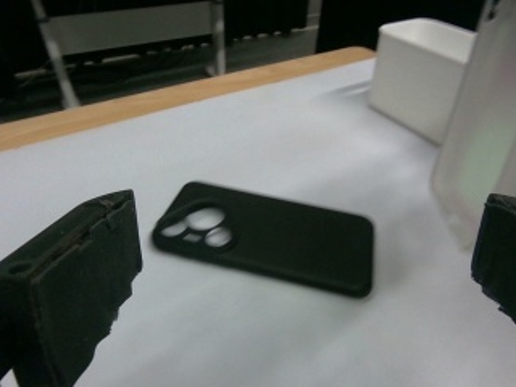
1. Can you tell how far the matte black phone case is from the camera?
Depth: 264 millimeters.
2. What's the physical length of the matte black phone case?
I'd put the matte black phone case at 160 millimeters.
